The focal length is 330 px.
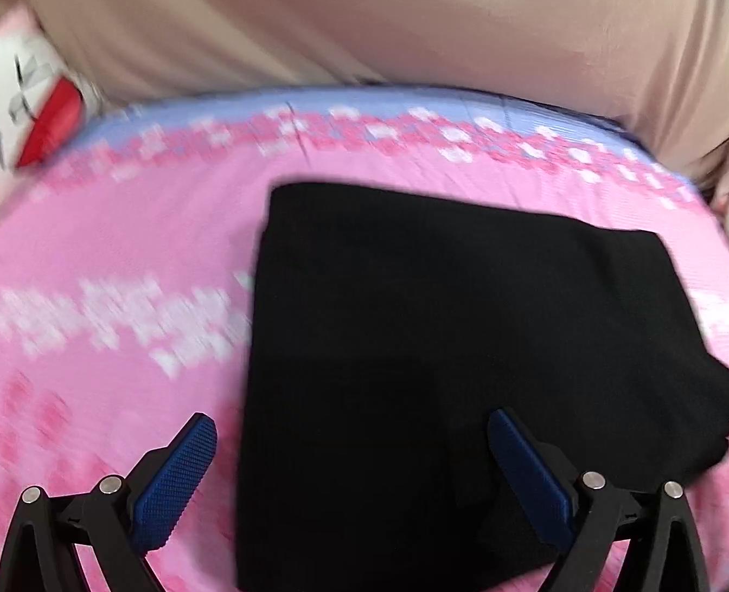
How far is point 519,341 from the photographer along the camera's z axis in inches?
5.61

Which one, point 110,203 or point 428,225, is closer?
point 428,225

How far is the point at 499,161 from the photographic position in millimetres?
331

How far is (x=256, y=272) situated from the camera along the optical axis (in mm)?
171

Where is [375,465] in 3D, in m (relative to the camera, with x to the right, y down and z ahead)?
(0.005, 0.064, 0.114)

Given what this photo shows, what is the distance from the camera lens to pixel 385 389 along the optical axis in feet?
0.43

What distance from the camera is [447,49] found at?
0.34 metres

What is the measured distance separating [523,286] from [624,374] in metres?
0.08

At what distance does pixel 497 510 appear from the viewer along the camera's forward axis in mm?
99

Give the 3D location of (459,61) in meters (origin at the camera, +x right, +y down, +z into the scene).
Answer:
(0.131, -0.320, 0.357)

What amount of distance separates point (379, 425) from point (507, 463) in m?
0.05

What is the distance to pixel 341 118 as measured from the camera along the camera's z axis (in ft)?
1.22

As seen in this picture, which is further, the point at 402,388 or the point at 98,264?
the point at 98,264

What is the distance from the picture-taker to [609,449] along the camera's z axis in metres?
0.12

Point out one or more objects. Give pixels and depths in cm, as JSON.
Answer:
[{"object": "pink rose-print bedspread", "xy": [81, 299], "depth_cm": 18.9}, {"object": "black pants", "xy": [449, 375], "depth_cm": 13.4}]

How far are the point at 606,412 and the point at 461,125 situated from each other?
380 millimetres

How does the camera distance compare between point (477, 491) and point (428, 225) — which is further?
point (428, 225)

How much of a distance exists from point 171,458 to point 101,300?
0.19 m
